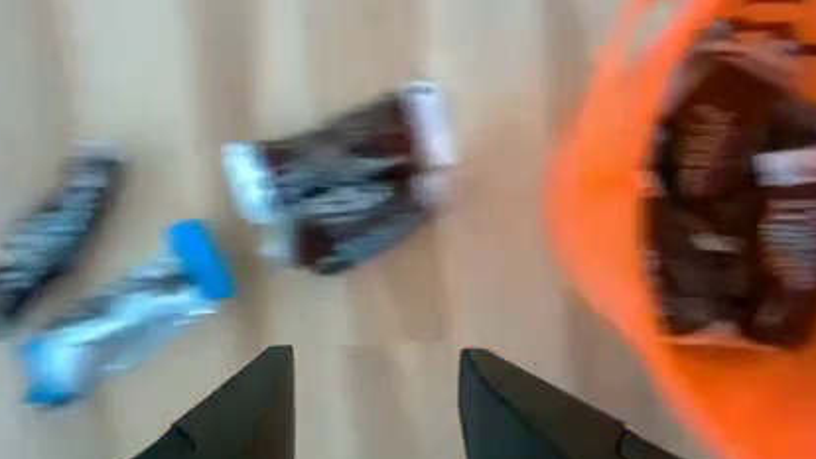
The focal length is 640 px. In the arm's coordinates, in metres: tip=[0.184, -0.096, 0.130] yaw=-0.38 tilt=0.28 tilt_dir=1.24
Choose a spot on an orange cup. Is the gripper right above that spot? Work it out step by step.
Orange cup: at (789, 201)
Going straight down, the gripper lands at: (353, 290)
Gap right in the picture ≈ 0.131 m
Gap up in the picture ≈ 0.032 m
Picture right, in the arm's axes = (cos(yaw), sin(yaw)) = (cos(-0.38), sin(-0.38)) = (0.929, -0.371)
Picture up, in the arm's axes = (-sin(yaw), cos(yaw)) = (0.371, 0.929)
Move = gap right * picture right + gap up * picture up = 0.131 * (0.929, -0.371) + 0.032 * (0.371, 0.929) = (0.134, -0.019) m
New position = tip + move = (0.184, -0.096) + (0.134, -0.019) = (0.318, -0.115) m
Distance to move = sqrt(0.134^2 + (-0.019)^2) = 0.135 m
Lined up (within 0.02 m)? 0.135 >= 0.02, so no
